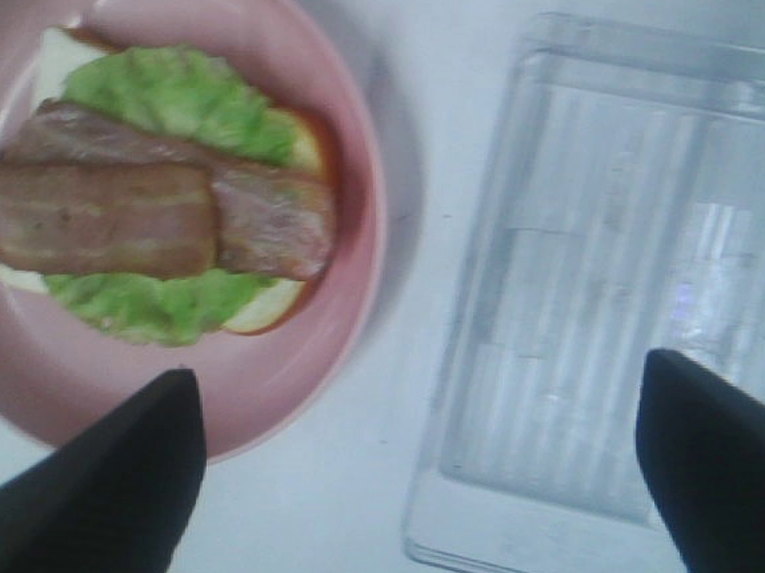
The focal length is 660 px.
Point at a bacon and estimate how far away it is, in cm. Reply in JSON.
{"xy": [57, 219], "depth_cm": 24.9}
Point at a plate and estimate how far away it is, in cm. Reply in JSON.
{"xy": [55, 372], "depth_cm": 29.4}
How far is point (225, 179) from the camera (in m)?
0.244
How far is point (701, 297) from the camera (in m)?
0.263
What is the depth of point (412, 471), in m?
0.288
